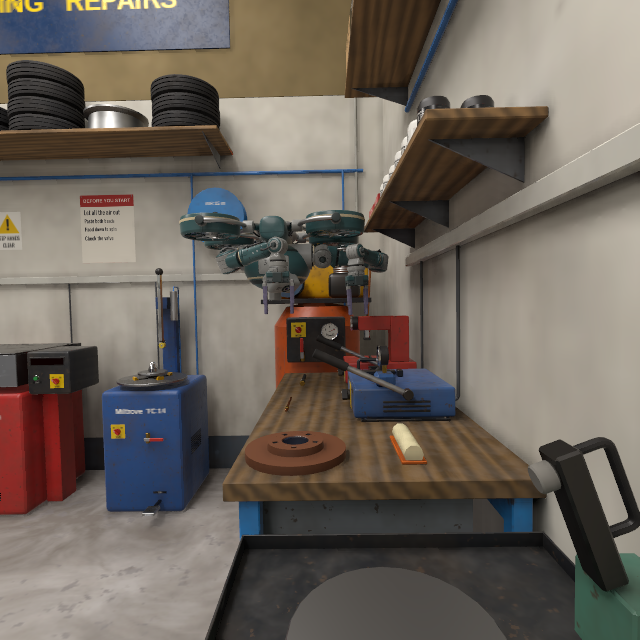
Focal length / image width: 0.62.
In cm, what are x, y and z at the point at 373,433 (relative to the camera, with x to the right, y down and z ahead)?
(14.8, 31.4, 113.3)

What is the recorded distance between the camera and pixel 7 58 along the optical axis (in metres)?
2.999

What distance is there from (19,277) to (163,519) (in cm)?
211.3

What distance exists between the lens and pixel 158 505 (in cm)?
239.4

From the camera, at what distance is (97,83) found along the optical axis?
2998mm

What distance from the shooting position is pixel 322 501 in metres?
0.919

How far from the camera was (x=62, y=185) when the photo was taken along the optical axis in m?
3.034

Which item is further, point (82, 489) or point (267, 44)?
point (267, 44)

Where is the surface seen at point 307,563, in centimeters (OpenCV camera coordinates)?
(-2.1, 41.2, 69.3)

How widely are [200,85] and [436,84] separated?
169.3cm

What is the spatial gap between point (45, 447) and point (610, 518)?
2.998 m

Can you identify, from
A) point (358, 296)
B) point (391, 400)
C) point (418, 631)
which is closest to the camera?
point (418, 631)

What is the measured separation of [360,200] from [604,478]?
261.7 cm

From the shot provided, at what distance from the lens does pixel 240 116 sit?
117.92 inches

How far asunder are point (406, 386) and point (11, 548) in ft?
7.463

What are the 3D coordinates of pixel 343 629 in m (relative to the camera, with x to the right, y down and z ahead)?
(0.027, 0.360, 0.475)

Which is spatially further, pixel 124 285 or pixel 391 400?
pixel 124 285

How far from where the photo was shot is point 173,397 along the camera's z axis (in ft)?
7.947

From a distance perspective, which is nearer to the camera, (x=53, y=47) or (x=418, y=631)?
(x=418, y=631)

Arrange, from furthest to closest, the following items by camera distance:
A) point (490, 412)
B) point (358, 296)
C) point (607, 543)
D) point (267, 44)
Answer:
point (267, 44) → point (358, 296) → point (490, 412) → point (607, 543)

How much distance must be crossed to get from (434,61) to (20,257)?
3.108 metres

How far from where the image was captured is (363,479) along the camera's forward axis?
841 millimetres

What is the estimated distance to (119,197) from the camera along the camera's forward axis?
3031 mm
